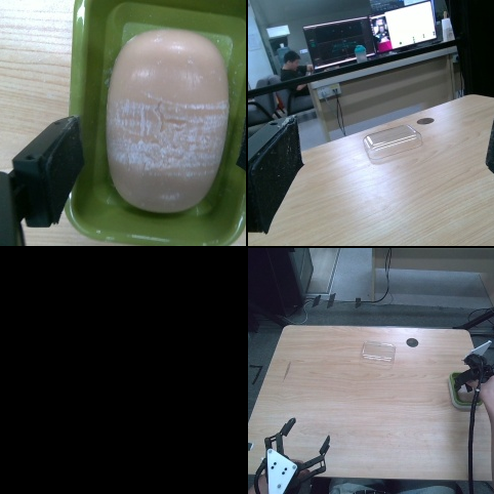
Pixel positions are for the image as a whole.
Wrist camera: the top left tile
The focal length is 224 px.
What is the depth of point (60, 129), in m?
0.077
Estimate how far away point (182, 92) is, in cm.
8.2
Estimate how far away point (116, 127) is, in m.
0.088
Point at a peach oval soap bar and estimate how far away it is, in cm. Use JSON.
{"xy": [167, 120], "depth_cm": 8.4}
